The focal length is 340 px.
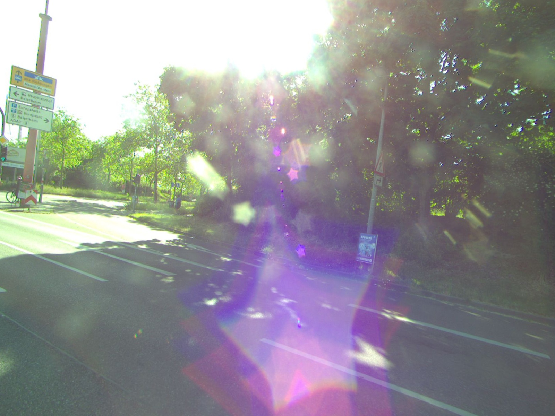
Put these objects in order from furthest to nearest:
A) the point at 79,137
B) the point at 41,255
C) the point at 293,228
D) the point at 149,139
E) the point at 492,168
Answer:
the point at 79,137
the point at 149,139
the point at 293,228
the point at 492,168
the point at 41,255

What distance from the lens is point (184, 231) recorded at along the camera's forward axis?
651 inches

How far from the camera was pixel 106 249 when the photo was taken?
940 centimetres

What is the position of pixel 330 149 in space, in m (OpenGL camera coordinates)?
(2.08, 2.23, -13.54)

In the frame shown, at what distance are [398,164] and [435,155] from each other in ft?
3.77

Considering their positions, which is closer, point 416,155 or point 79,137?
point 416,155

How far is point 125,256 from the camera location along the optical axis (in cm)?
869

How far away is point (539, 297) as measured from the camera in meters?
9.48

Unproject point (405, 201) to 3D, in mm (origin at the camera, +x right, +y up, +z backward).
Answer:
(6680, 307, -17745)

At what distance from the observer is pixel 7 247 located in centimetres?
778

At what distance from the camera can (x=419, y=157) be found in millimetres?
12464

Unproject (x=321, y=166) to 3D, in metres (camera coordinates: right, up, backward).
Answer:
(1.94, 1.74, -14.96)

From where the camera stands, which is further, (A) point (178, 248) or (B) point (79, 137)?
(B) point (79, 137)

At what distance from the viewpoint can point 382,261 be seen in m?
12.4

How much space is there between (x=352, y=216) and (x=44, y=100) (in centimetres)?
1755

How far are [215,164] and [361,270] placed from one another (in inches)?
420

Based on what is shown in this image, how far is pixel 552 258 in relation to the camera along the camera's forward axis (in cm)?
1033

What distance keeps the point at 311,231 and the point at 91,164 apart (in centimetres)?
7647

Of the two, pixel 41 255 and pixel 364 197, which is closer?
pixel 41 255

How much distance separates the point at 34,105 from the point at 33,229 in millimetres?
10725

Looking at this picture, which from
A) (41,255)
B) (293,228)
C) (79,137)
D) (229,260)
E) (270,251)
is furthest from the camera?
(79,137)

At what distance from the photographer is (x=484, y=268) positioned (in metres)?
11.3

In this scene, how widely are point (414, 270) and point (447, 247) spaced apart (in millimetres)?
1546
